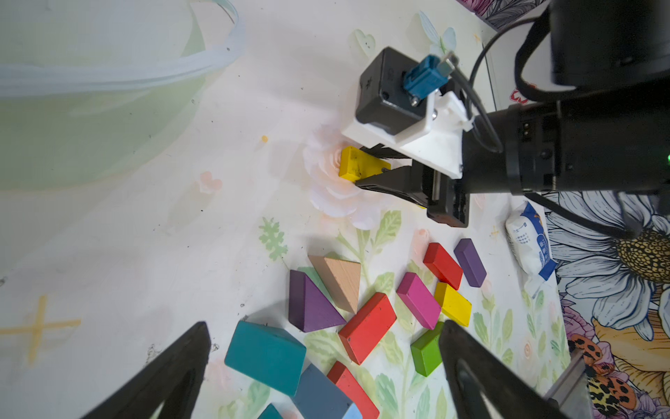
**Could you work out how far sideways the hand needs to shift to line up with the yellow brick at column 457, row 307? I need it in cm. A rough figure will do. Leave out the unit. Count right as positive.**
17

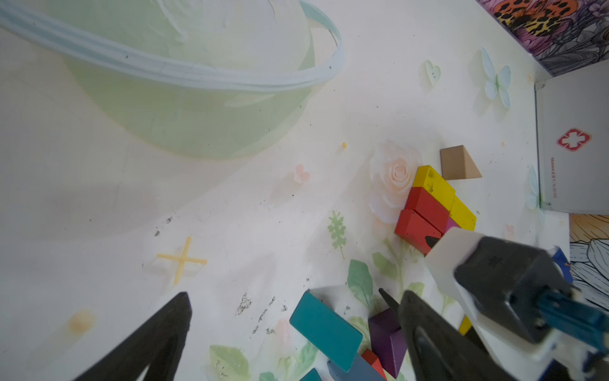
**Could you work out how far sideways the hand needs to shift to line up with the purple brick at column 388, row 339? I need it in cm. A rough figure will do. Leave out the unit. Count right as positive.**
9

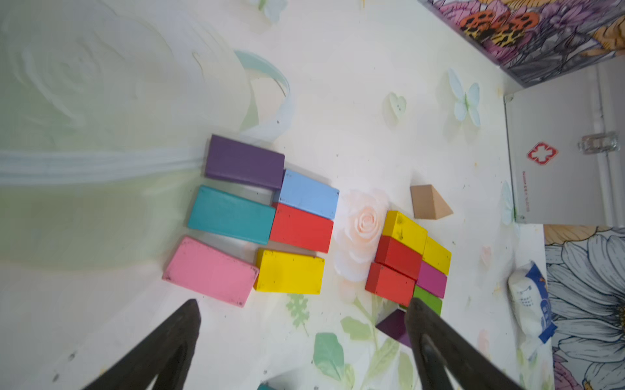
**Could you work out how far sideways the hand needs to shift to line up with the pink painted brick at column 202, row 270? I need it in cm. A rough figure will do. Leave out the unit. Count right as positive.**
-7

